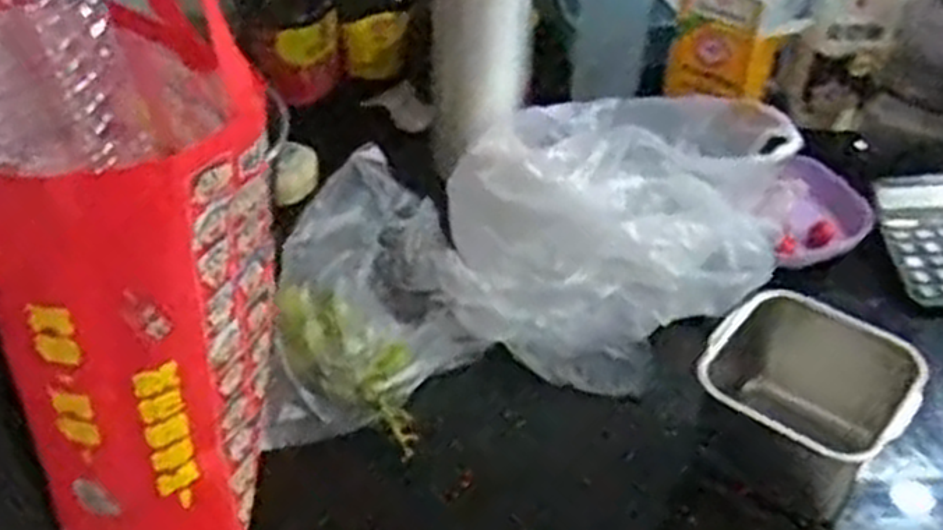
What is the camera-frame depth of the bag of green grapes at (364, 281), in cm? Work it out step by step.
Edges: (376, 145), (376, 425)
Real span parallel to the image plane ≈ 24.2 cm
Span in the image = 425 - 145 = 280 px
Focal length ≈ 1100 px
Depth = focal length · real span / span in the image = 1100 · 24.2 / 280 = 95.1 cm
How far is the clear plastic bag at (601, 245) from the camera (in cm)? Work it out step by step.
Edges: (453, 245), (775, 245)
Real span parallel to the image plane ≈ 28.9 cm
Span in the image = 775 - 453 = 322 px
Depth = focal length · real span / span in the image = 1100 · 28.9 / 322 = 98.7 cm
